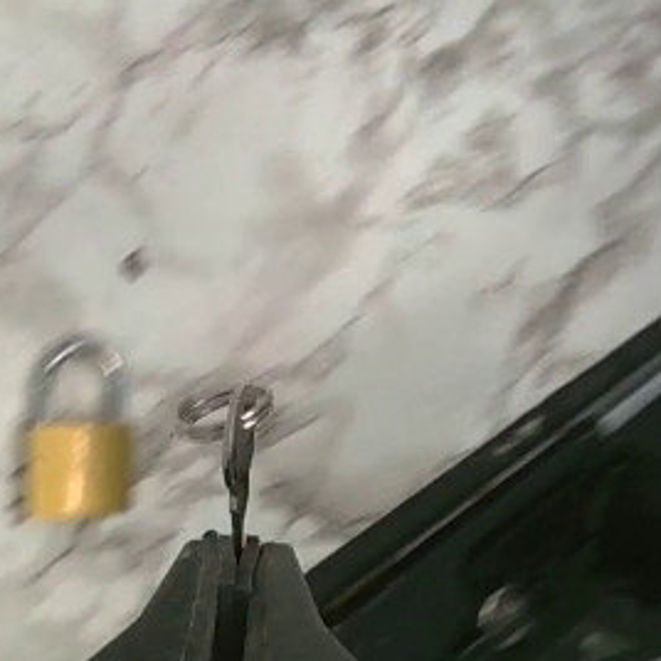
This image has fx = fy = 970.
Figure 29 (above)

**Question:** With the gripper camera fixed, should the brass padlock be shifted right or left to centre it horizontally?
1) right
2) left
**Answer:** 1)

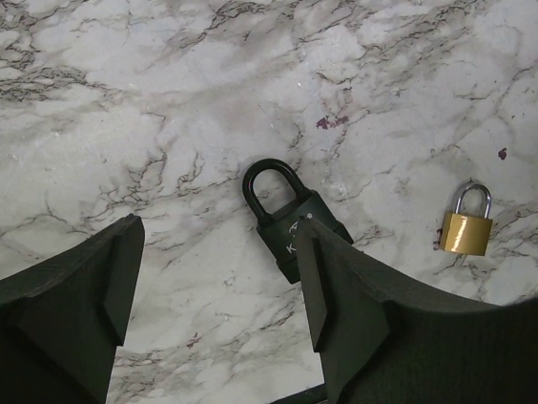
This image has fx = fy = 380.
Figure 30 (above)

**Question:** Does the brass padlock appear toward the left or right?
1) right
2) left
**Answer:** 1)

